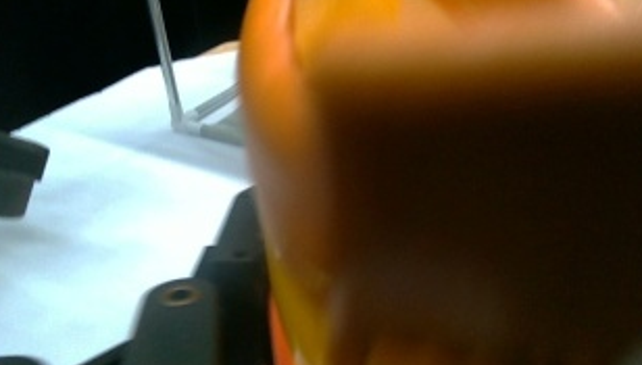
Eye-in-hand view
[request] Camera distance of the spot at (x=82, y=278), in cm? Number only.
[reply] 27.4
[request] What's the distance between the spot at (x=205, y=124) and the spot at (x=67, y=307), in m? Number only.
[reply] 0.209
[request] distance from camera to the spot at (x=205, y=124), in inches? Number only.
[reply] 16.4
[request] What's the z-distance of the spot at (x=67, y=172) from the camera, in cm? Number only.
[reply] 37.6
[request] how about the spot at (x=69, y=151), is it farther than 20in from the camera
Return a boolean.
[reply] False
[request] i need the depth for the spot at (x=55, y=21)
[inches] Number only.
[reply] 45.0
